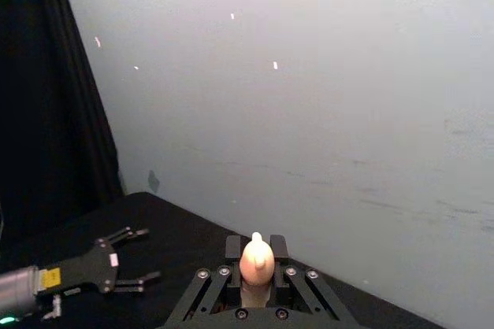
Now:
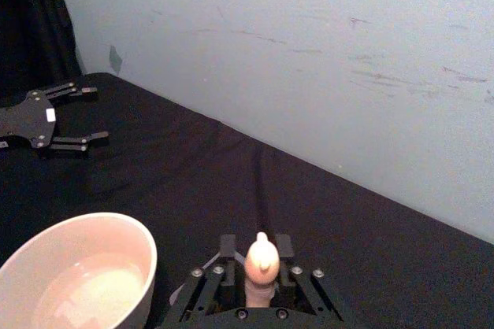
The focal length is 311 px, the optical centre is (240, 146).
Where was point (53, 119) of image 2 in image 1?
[116, 263]
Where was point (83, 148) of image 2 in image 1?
[141, 289]
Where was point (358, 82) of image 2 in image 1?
[368, 209]
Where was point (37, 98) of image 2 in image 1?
[102, 245]
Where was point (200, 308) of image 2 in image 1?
on the gripper
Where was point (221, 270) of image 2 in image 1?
on the gripper
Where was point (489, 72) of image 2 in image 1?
[476, 206]
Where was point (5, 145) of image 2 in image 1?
[78, 290]
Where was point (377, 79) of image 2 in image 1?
[384, 207]
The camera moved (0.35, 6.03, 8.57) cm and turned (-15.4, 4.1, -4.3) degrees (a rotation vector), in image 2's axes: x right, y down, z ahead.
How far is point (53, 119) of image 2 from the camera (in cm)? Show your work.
Same point in image 1: (116, 263)
Lens distortion: small
With the camera's turn undone = (116, 263) rotated by (15.4, -4.1, 4.3) degrees = (92, 167)
Parallax in y = 167 − 119 = 48 px
Pixels from centre = 167 − 146 = 21 px
Depth = (focal length × move down − pixels from centre × move ahead) / parallax = (311 × 6.03 − 21 × 8.57) / 48 = (1875.33 − 179.97) / 48 = 1695.36 / 48 = 35.3 cm
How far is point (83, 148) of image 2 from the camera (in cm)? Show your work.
Same point in image 1: (141, 289)
Lens distortion: small
With the camera's turn undone = (141, 289) rotated by (15.4, -4.1, 4.3) degrees = (118, 191)
Parallax in y = 191 − 148 = 43 px
Pixels from centre = 191 − 146 = 45 px
Depth = (focal length × move down − pixels from centre × move ahead) / parallax = (311 × 6.03 − 45 × 8.57) / 43 = (1875.33 − 385.65) / 43 = 1489.68 / 43 = 34.6 cm
